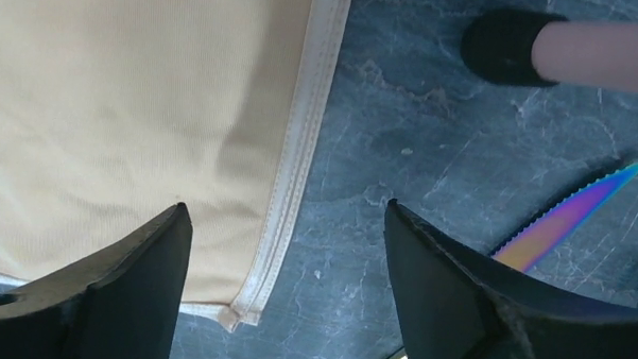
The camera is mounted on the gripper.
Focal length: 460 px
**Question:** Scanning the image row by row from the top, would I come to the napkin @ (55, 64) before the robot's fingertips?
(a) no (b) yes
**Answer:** (b) yes

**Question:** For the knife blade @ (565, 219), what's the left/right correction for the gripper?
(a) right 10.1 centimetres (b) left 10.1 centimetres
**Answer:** (a) right 10.1 centimetres

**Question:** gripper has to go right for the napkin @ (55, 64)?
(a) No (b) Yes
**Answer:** (a) No

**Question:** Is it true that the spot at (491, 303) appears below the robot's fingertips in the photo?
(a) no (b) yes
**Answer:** (b) yes

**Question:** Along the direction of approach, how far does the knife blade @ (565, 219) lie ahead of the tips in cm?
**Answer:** 0.7 centimetres

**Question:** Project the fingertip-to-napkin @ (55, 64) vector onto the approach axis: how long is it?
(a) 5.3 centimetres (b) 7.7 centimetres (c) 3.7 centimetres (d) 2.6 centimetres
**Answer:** (c) 3.7 centimetres

